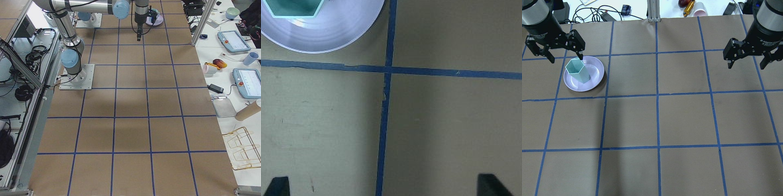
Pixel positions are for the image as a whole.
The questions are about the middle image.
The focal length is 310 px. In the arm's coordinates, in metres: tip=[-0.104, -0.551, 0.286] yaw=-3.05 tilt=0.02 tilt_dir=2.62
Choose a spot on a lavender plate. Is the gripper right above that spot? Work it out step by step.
Lavender plate: pixel (359, 4)
Where the gripper would land: (363, 85)
Offset right in the image: about -0.004 m
Offset up in the image: about 0.118 m
Image right, in the arm's axes = (cos(yaw), sin(yaw)) = (cos(-3.05), sin(-3.05)) = (-0.996, -0.091)
Image up, in the arm's axes = (-sin(yaw), cos(yaw)) = (0.091, -0.996)
Move = offset right * image right + offset up * image up = -0.004 * (-0.996, -0.091) + 0.118 * (0.091, -0.996) = (0.015, -0.117) m
Goal = tip + move = (-0.104, -0.551) + (0.015, -0.117) = (-0.089, -0.668) m
Length of the move = sqrt(0.015^2 + (-0.117)^2) = 0.118 m
Lined up (within 0.02 m)? 0.118 >= 0.02, so no
